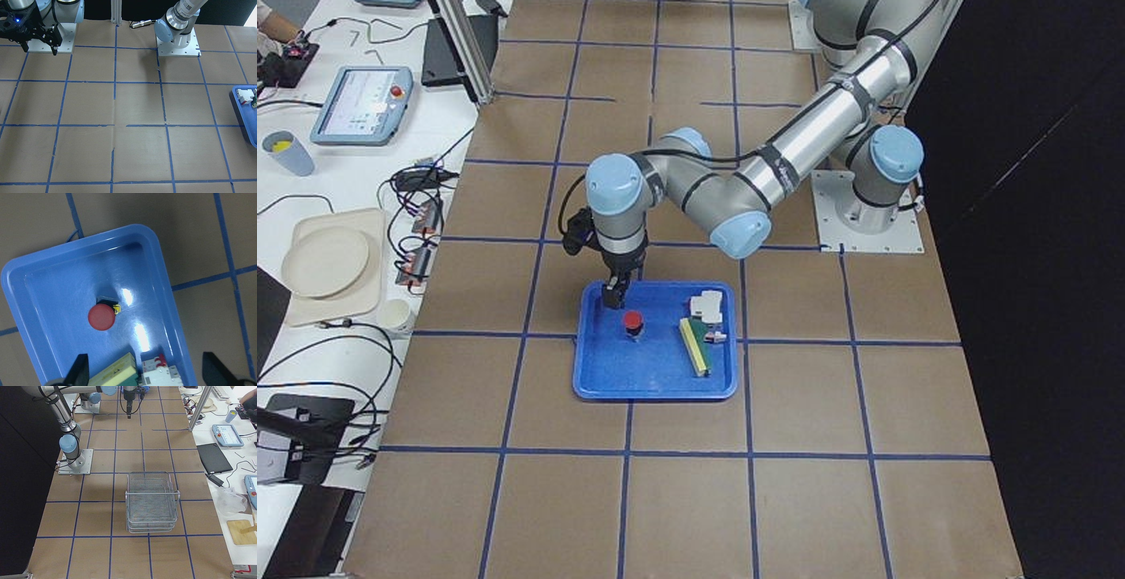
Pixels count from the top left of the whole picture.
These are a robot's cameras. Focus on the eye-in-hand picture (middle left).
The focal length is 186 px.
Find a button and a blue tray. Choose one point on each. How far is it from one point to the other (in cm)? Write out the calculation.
Button: pixel (103, 315), depth ≈ 25.3 cm
Blue tray: pixel (60, 285), depth ≈ 32.1 cm
Gap in the image plane ≈ 9.3 cm
Depth gap = 32.1 − 25.3 = 6.8 cm
Total distance = √(gap in the image plane² + depth gap²) = √(9.3² + 6.8²) = 11.5 cm
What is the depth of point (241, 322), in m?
0.340
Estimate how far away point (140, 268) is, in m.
0.316
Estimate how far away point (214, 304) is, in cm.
33.4
